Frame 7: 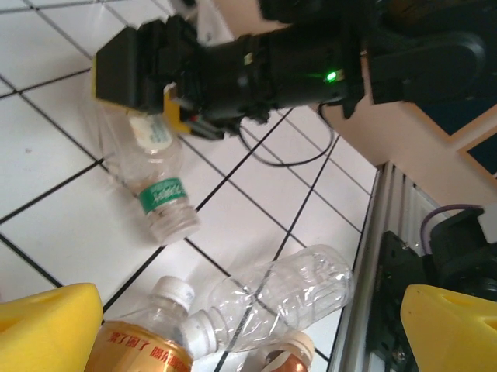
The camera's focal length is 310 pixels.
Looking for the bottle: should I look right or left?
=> left
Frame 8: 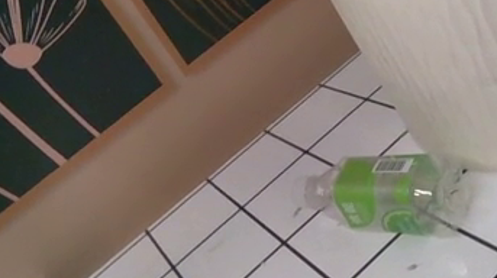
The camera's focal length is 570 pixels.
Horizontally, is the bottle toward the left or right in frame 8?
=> right
